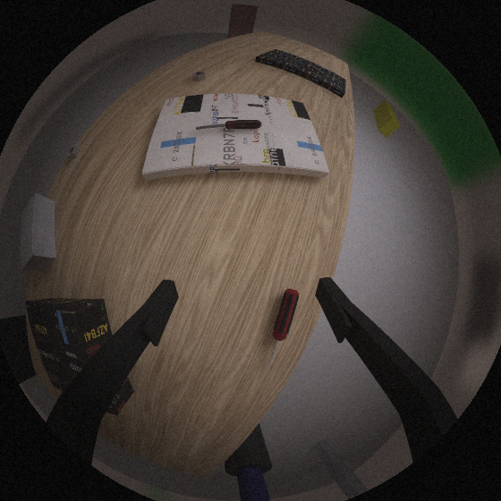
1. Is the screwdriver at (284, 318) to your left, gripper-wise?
No
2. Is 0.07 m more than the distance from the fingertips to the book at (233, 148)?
No
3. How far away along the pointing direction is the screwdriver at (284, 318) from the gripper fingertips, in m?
0.039
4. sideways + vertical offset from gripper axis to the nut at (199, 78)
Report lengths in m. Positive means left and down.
(0.090, -0.274)
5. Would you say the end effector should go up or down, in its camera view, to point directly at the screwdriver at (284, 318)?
down
